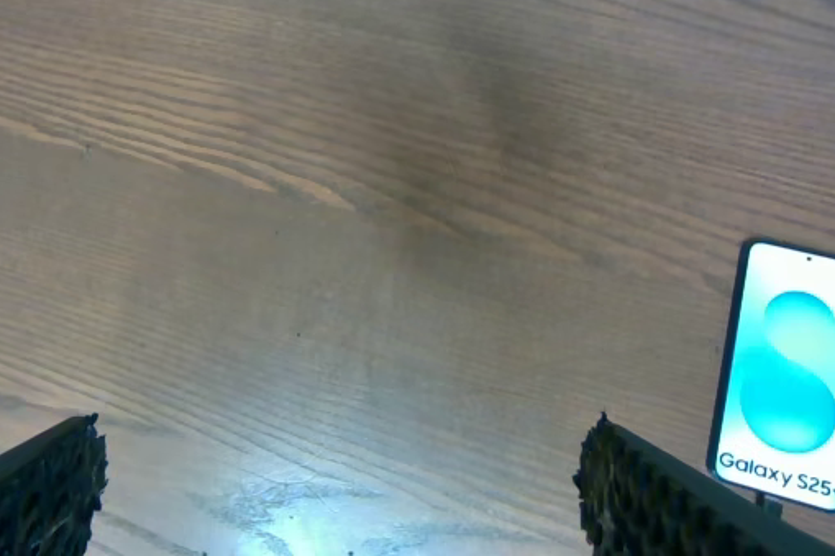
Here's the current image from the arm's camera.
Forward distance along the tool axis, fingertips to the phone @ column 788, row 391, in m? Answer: 0.19
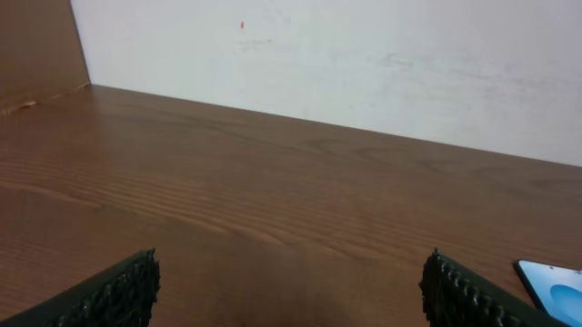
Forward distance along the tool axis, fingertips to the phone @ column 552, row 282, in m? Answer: 0.15
